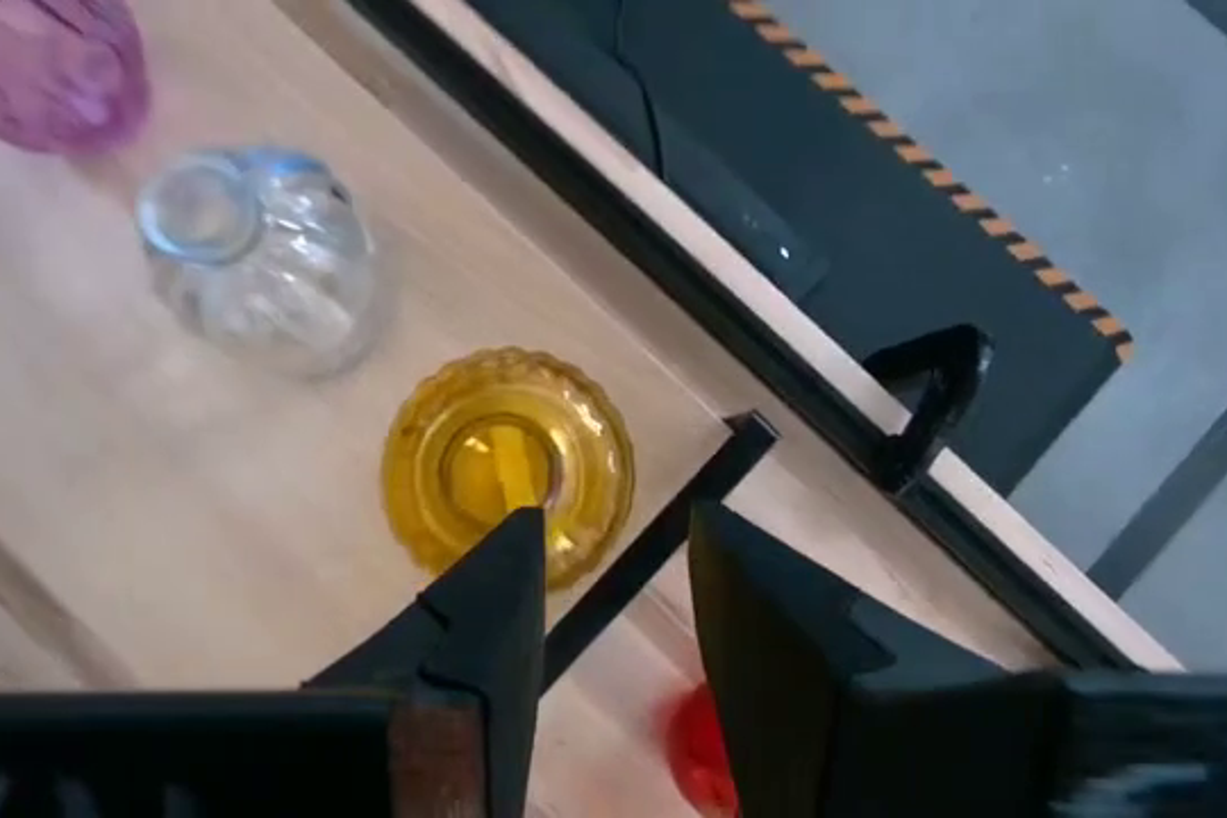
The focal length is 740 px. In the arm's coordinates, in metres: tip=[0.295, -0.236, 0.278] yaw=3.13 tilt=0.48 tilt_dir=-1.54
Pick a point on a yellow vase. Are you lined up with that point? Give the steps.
Yellow vase: pixel (501, 464)
Where the gripper would land: (599, 524)
Offset right in the picture ≈ -0.023 m
Offset up in the picture ≈ 0.013 m
Picture right, in the arm's axes = (cos(yaw), sin(yaw)) = (cos(3.13), sin(3.13)) = (-1.000, 0.012)
Picture up, in the arm's axes = (-sin(yaw), cos(yaw)) = (-0.012, -1.000)
Move = offset right × picture right + offset up × picture up = -0.023 × (-1.000, 0.012) + 0.013 × (-0.012, -1.000) = (0.023, -0.013) m
Target = tip + move = (0.295, -0.236) + (0.023, -0.013) = (0.318, -0.249) m
Length of the move = √(0.023² + (-0.013)²) = 0.026 m
Lined up (within 0.02 m)? 0.026 ≥ 0.02, so no
